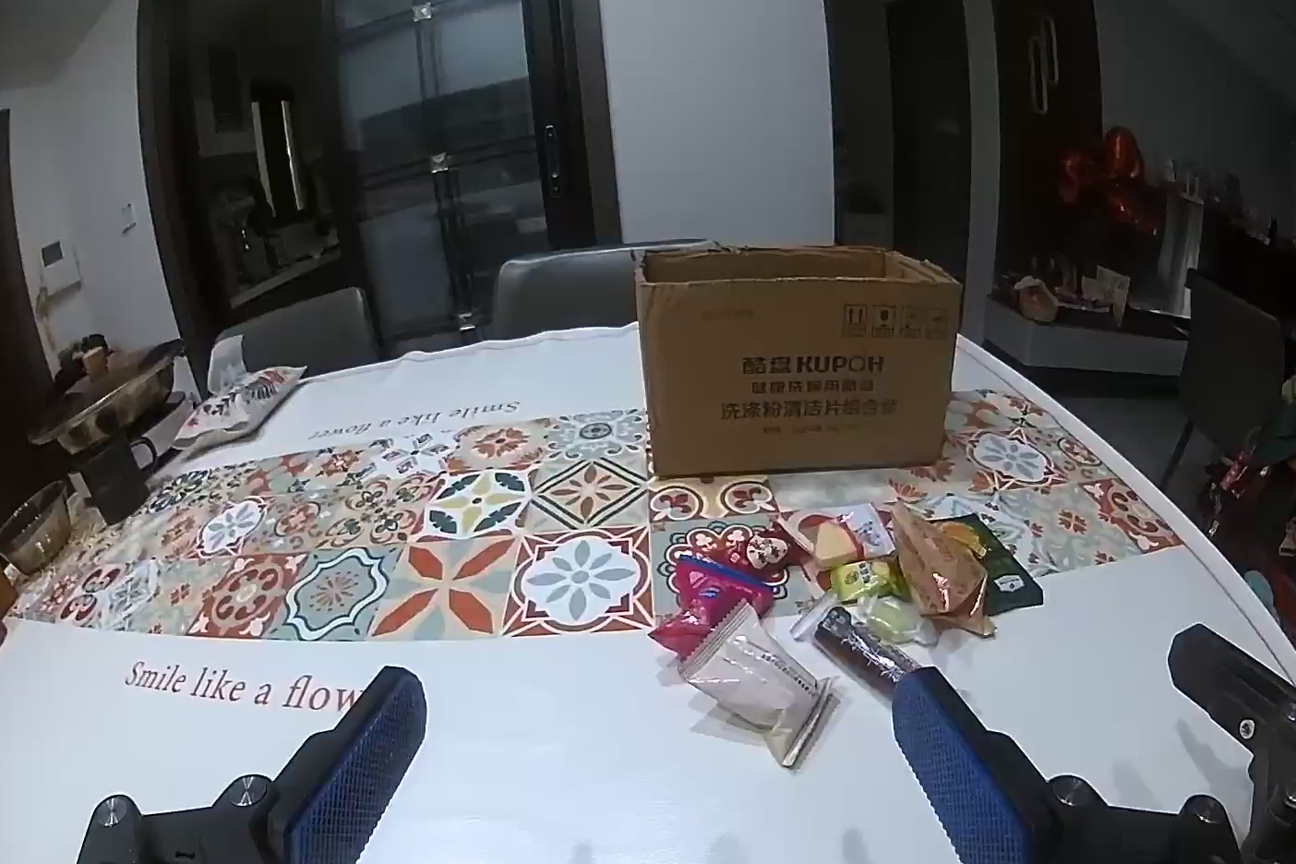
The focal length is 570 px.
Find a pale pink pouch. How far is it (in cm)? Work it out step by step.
Position in the image: (759, 684)
Opposite edges: (735, 716), (793, 659)
Size in the image = √((793 - 735)² + (716 - 659)²) = 81 px
True size ≈ 3.6 cm
Depth = focal length × true size / size in the image = 570 × 3.6 / 81 = 25.3 cm
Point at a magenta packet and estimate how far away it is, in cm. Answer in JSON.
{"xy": [713, 594], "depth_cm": 28.1}
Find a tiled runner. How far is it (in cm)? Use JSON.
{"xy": [343, 548], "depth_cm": 39.6}
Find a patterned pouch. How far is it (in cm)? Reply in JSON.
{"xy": [242, 401], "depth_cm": 60.6}
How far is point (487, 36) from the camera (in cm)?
110.9
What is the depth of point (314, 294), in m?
2.205
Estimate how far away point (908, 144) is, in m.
2.702
